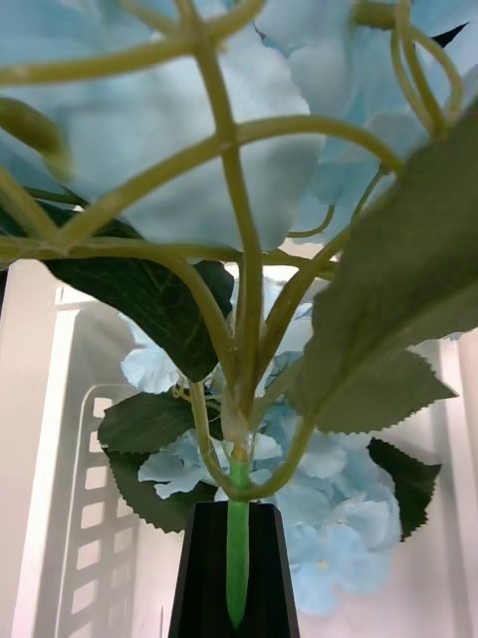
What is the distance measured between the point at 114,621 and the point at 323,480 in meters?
0.205

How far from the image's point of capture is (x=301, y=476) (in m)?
0.231

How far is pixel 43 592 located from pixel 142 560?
0.099m

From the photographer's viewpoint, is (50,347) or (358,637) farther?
(50,347)

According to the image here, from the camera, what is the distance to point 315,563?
21.9cm

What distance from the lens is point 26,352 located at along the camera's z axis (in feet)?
1.351

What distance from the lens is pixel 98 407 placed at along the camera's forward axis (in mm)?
292

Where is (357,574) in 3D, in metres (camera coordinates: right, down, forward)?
(0.067, 0.142, 0.215)

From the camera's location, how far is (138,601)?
0.310 m

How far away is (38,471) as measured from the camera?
9.87 inches

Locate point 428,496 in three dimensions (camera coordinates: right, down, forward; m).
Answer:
(0.135, 0.125, 0.272)

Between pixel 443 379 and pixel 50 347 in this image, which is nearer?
pixel 443 379

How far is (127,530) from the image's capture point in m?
0.314

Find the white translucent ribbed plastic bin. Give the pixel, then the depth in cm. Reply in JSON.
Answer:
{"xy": [81, 479], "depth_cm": 27.0}

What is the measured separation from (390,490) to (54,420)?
22.4cm

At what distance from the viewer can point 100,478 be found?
0.945 feet

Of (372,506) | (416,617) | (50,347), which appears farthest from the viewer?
(50,347)

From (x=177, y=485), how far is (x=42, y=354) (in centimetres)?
24.6
